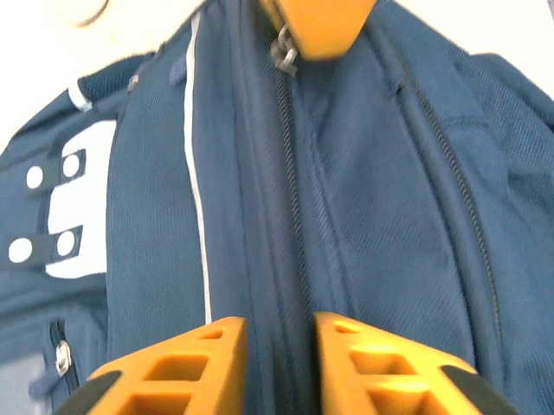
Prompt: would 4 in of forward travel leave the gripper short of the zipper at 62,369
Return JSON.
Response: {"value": false}

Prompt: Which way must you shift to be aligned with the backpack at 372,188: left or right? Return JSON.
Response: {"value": "right"}

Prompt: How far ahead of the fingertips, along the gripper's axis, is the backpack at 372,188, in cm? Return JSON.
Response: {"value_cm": 3.8}

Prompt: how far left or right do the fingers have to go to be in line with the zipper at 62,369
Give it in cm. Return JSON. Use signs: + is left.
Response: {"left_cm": 13.0}

